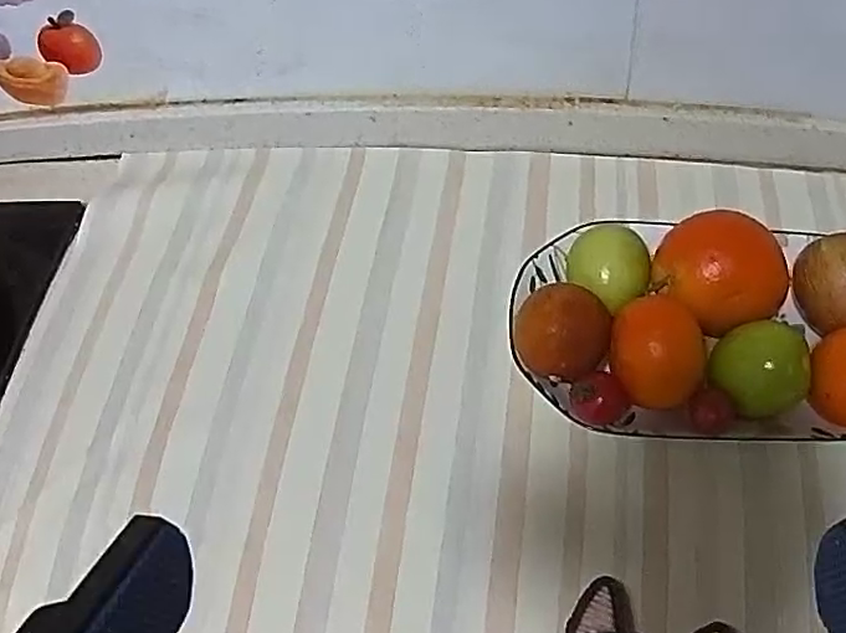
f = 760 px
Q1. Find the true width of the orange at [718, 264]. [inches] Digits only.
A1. 3.0

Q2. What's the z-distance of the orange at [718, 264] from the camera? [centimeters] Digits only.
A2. 40.9

